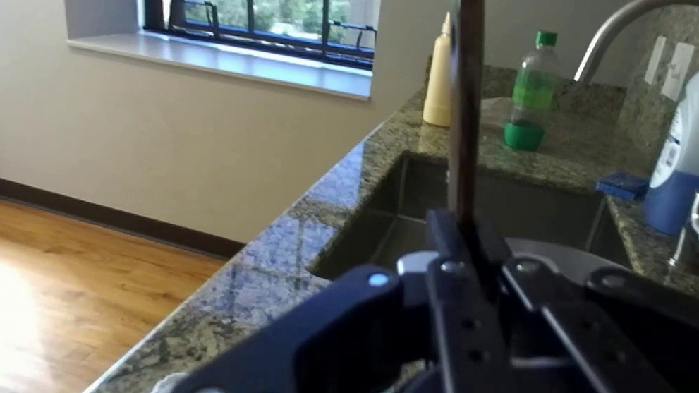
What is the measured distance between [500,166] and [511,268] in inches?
38.91

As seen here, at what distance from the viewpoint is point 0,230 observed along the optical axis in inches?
94.56

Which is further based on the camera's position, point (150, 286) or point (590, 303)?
point (150, 286)

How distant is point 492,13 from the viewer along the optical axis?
1.657 meters

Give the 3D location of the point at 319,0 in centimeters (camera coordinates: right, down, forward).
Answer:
(-14.6, -97.0, 254.6)

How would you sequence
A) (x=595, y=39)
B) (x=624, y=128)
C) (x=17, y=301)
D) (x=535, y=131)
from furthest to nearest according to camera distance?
(x=17, y=301)
(x=624, y=128)
(x=535, y=131)
(x=595, y=39)

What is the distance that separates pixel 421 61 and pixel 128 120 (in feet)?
4.266

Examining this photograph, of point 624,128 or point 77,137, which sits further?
point 77,137

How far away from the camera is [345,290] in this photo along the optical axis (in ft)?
0.383

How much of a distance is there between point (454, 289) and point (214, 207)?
2259mm

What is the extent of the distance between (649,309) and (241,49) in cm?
259.1

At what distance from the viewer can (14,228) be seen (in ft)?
7.963

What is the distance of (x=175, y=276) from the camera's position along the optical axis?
222.4 cm

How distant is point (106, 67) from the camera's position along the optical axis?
2.194 m

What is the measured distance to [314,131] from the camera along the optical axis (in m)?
1.998

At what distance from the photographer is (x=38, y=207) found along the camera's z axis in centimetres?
262.2

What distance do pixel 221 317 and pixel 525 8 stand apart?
1.489 m

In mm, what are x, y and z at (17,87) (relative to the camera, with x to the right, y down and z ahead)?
(-1502, -497, 2382)

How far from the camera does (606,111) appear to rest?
165.4cm

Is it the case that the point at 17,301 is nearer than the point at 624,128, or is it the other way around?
the point at 624,128

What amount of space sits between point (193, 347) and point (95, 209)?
230.1 cm

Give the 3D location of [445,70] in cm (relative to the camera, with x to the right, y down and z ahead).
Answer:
(23.4, -30.8, 124.9)

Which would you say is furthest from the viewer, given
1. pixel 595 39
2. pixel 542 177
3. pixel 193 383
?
pixel 542 177
